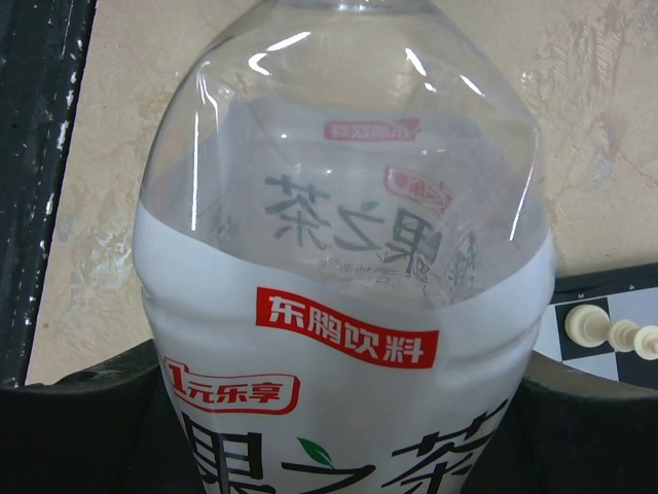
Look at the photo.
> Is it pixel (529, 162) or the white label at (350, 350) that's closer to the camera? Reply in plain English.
The white label at (350, 350) is nearer the lens.
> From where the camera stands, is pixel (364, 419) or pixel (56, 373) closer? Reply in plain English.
The closer one is pixel (364, 419).
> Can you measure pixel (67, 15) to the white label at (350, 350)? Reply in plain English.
They're about 29.9 centimetres apart.
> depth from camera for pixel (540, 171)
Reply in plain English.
About 27.1 centimetres from the camera.
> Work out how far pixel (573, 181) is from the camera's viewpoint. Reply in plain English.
Roughly 27.2 centimetres from the viewpoint.
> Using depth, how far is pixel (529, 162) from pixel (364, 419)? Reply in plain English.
Roughly 26.2 centimetres in a straight line.
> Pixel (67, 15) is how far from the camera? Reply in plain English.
24.6 centimetres from the camera.
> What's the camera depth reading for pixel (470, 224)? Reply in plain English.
Roughly 27.2 centimetres.
